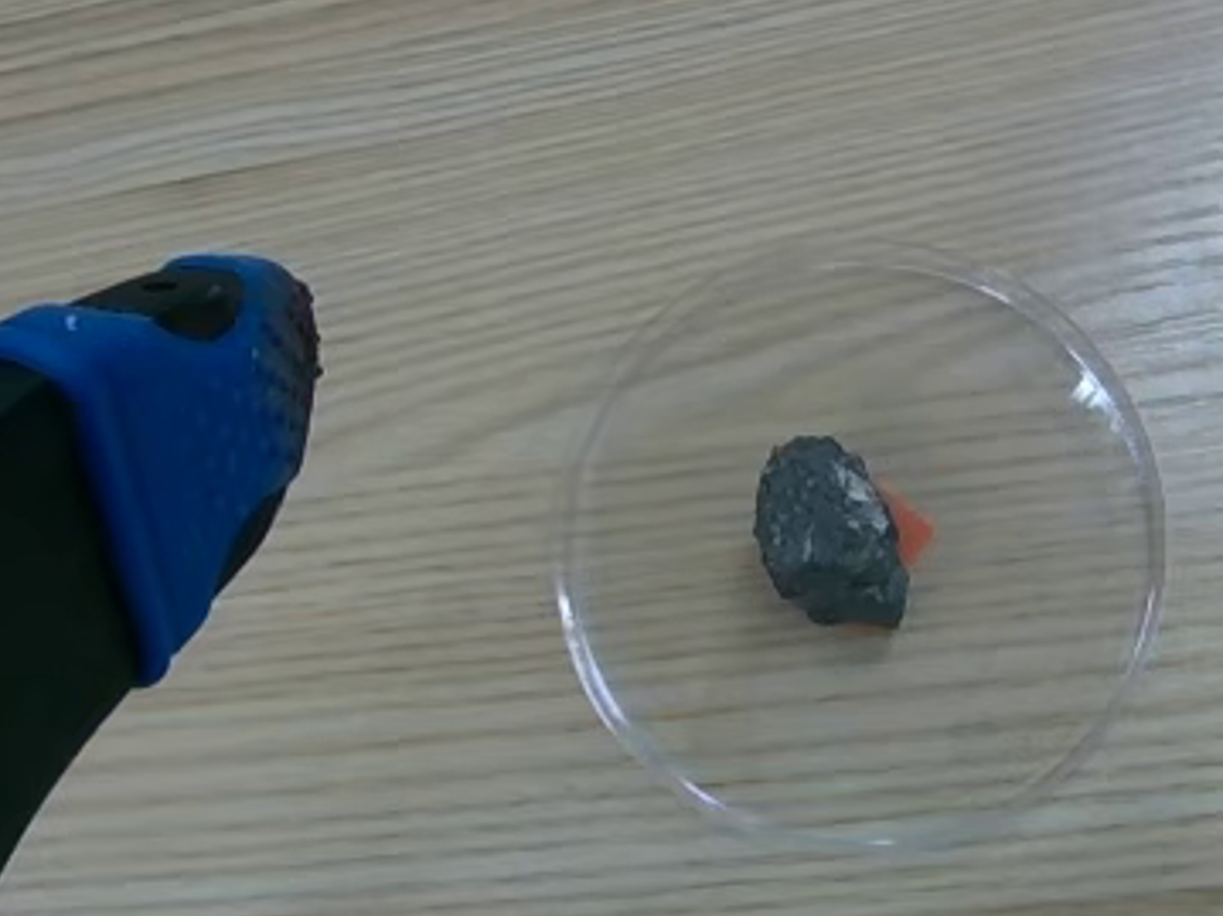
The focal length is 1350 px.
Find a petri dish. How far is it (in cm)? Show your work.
Location: (843, 737)
Opposite edges: (850, 847), (875, 248)
Size in pixels = √((875 − 850)² + (847 − 248)²) = 600 px
True size ≈ 9.3 cm
Depth = focal length × true size ÷ size in pixels = 1350 × 9.3 ÷ 600 = 20.9 cm
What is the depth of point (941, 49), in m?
0.235
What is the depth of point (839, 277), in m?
0.224
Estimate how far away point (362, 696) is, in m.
0.215
